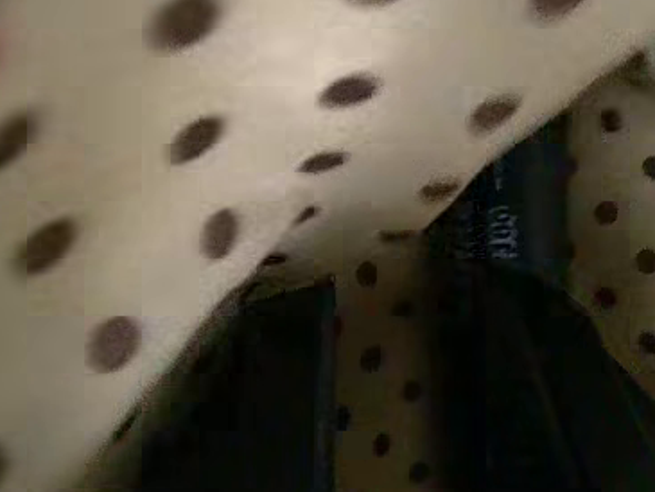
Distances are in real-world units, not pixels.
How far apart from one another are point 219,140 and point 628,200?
6.1cm

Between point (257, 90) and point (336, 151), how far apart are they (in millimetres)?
11

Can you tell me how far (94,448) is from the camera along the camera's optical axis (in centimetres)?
6.3

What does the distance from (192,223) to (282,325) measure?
0.02m

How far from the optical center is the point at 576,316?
0.08 m

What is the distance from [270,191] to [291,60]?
14 millimetres

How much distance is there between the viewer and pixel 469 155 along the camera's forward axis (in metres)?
0.08

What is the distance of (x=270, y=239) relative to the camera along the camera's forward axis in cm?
7.0

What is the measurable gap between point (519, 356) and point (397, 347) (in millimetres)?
24

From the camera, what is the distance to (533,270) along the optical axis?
3.44 inches

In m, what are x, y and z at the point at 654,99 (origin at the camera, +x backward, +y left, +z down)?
(-0.096, -0.045, -0.020)

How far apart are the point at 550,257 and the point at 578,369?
0.03 meters

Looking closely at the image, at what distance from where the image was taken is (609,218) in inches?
3.68

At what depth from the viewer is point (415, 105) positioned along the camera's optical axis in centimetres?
6.2

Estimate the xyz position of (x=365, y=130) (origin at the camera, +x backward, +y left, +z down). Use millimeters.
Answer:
(-63, -3, -10)

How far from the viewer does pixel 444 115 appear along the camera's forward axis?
0.07 meters

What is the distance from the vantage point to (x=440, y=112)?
0.06m

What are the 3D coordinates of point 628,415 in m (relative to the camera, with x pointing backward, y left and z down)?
(-0.063, -0.027, 0.015)
